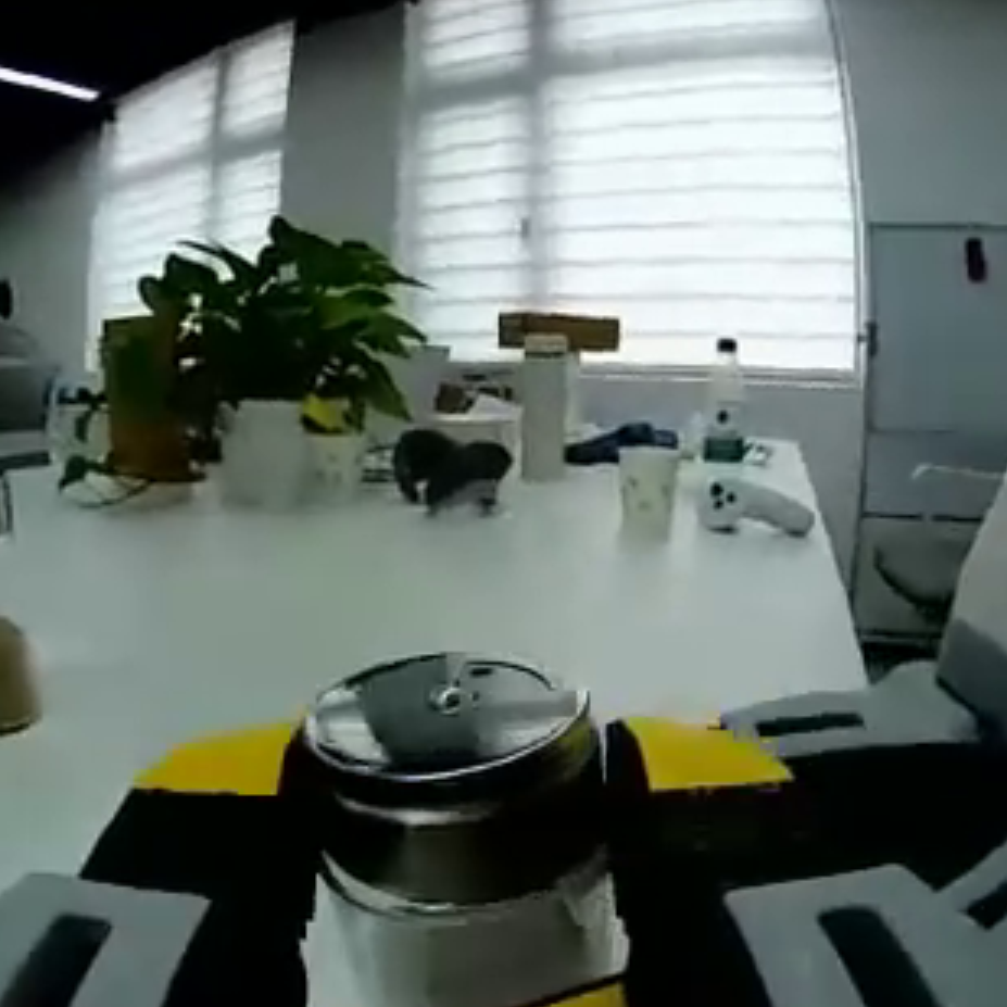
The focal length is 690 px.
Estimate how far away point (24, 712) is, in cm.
26.0
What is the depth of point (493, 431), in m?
1.15
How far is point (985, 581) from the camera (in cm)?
11.1
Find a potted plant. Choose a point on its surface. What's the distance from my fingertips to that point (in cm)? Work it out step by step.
Where the fingertips would meet: pixel (455, 688), depth ≈ 12.4 cm
Potted plant: pixel (285, 330), depth ≈ 79.3 cm
Forward = object depth − fingertip depth = 79.3 − 12.4 = 66.9 cm
Right of the fingertips ≈ -21.7 cm
Down from the fingertips ≈ -16.3 cm
Straight-line distance = √(forward² + right² + down²) = √(66.9² + (-21.7)² + (-16.3)²) = 72.2 cm
